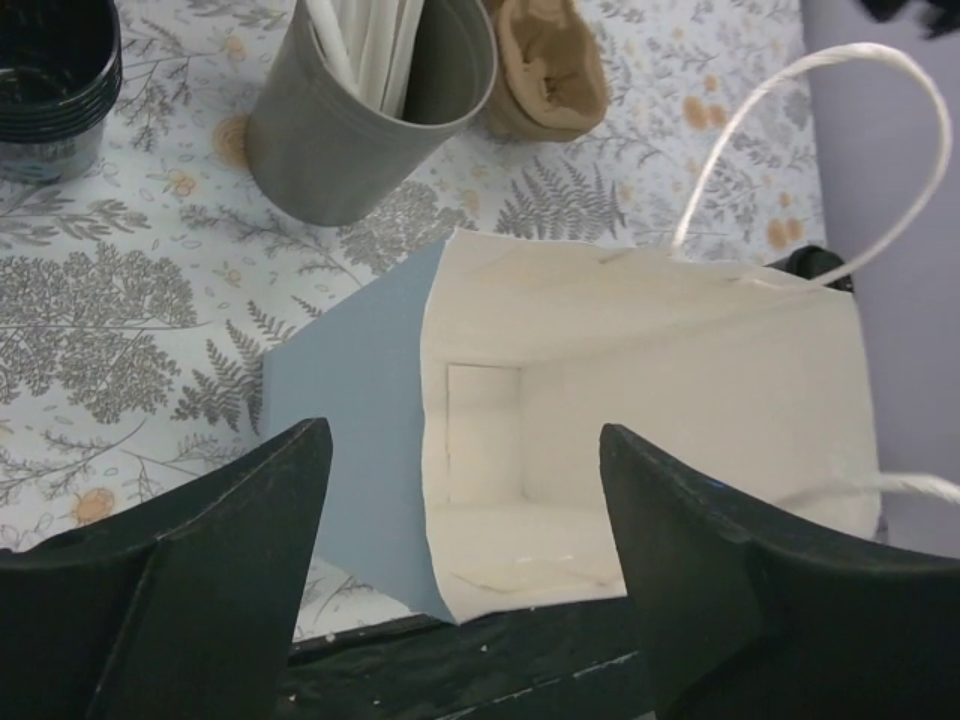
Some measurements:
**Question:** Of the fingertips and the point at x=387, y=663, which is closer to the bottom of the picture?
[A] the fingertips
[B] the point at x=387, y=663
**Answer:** [B] the point at x=387, y=663

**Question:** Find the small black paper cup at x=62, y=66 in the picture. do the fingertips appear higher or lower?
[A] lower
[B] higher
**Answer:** [A] lower

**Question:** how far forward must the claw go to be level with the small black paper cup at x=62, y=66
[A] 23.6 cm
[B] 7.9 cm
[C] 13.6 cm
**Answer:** [A] 23.6 cm

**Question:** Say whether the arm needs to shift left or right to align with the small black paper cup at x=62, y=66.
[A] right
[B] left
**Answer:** [B] left

